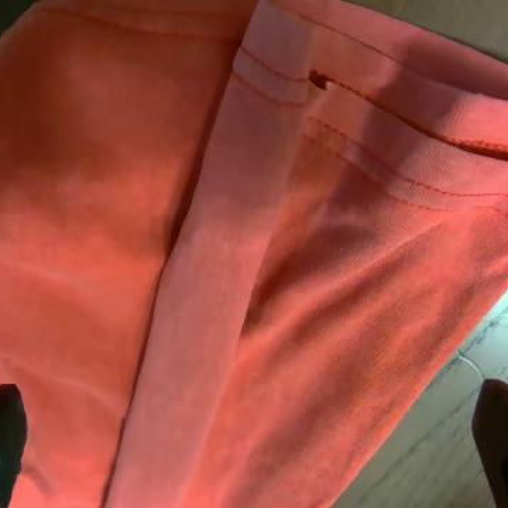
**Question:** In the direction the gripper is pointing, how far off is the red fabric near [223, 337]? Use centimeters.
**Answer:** 7.1 centimeters.

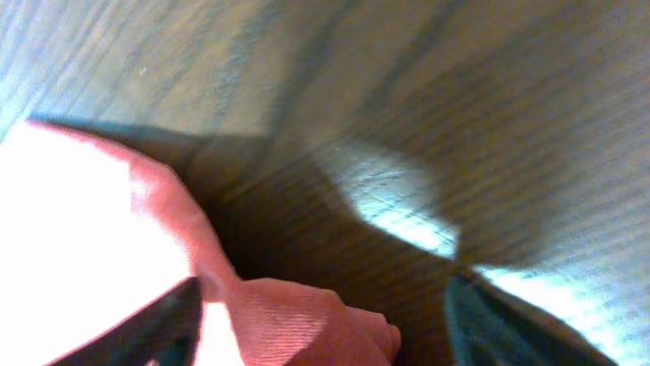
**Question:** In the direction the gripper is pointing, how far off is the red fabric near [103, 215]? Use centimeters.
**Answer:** 4.8 centimeters.

